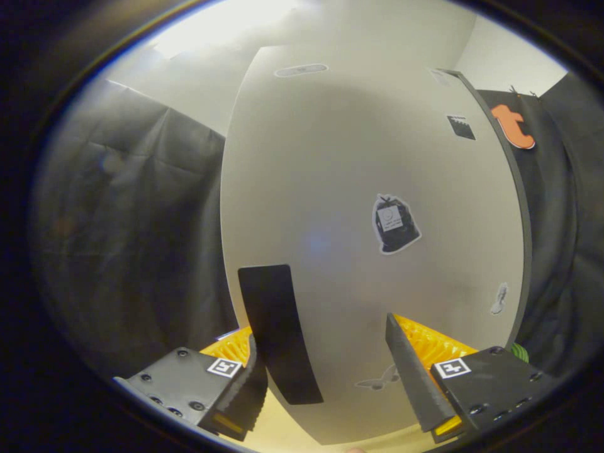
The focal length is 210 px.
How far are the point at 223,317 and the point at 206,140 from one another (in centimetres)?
90.4

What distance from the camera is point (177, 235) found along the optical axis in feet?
2.24

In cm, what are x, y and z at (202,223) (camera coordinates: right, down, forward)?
(-42.1, -1.7, 80.1)

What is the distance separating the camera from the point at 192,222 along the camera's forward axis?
75.2 centimetres

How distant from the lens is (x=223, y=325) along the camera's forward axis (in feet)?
2.47

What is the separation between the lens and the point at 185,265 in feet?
2.28

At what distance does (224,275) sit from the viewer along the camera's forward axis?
2.768 ft

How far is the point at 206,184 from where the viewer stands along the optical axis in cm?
83.6

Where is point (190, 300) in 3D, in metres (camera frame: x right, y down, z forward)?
(-0.453, 0.314, 0.676)

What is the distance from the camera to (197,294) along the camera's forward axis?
0.71 meters

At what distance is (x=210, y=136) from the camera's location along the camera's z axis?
2.805 feet

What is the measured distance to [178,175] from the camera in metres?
0.69

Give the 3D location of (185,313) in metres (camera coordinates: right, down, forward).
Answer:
(-0.478, 0.367, 0.641)
